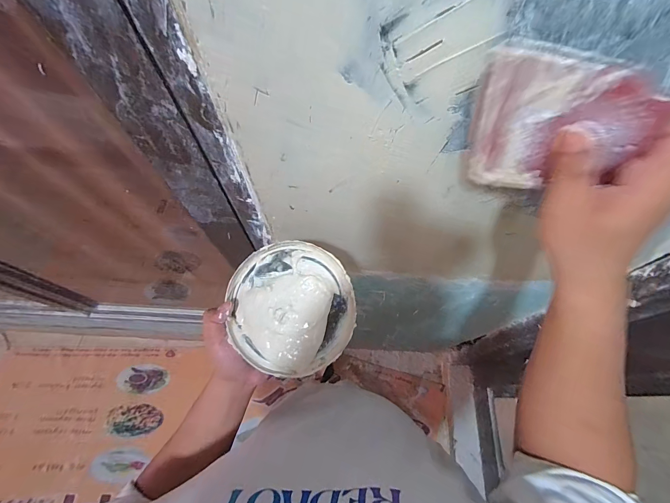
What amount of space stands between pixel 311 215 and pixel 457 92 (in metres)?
0.23

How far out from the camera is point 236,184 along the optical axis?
385 mm

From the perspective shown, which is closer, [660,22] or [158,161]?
[660,22]

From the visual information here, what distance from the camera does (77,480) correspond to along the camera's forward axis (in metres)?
1.21

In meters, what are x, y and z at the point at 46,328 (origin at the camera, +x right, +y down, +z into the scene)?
(-1.130, 0.301, 1.280)

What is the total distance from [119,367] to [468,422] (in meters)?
1.45

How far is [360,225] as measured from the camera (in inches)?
17.87

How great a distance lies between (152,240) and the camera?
181.7cm

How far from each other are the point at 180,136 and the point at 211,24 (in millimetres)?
140

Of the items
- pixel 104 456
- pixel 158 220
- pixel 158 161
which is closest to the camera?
pixel 158 161

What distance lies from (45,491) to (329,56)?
171.9 cm

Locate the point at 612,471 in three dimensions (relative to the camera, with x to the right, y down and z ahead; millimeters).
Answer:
(244, 194, 288)

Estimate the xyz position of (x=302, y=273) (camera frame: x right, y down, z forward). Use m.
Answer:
(-0.039, 0.027, 0.392)

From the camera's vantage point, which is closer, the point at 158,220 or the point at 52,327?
the point at 52,327

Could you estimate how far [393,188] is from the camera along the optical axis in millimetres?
371

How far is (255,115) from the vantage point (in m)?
0.29

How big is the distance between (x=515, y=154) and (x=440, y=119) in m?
0.07

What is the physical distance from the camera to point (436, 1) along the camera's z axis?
19.8 cm

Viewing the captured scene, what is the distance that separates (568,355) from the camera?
0.29 metres

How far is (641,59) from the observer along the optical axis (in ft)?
0.72

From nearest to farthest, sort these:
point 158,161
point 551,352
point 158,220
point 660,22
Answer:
point 660,22 < point 551,352 < point 158,161 < point 158,220

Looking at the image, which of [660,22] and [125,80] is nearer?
[660,22]

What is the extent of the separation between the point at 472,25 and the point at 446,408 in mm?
1406
